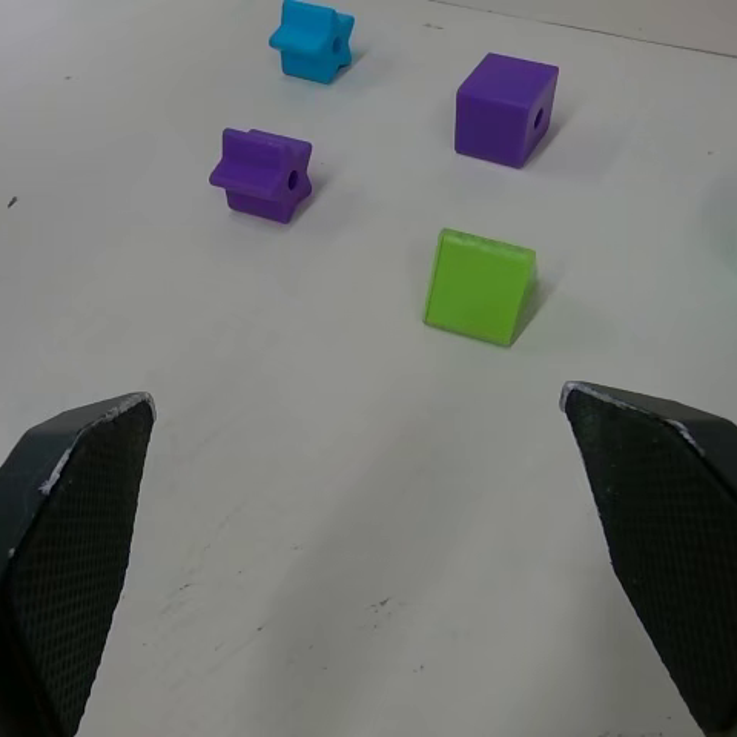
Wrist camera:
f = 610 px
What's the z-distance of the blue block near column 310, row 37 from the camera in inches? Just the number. 11.1
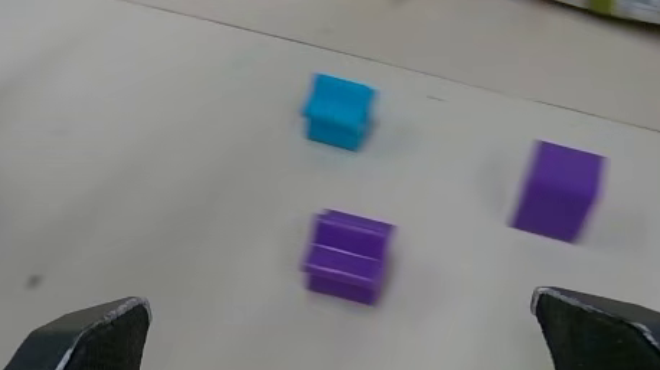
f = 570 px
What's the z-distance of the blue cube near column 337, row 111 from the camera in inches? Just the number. 10.9
